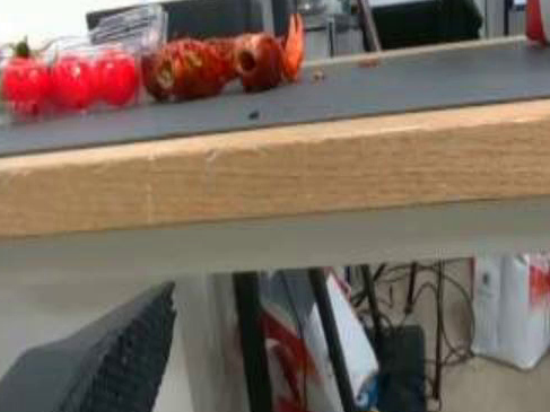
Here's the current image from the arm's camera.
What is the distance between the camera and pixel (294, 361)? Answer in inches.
I'd estimate 48.8in.
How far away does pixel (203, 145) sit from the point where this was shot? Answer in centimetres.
About 22.0cm.
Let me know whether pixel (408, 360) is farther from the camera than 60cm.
Yes.
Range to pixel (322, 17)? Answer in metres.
It's 1.880m away.
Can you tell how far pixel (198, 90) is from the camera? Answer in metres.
About 0.383m from the camera.
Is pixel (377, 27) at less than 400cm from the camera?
Yes.
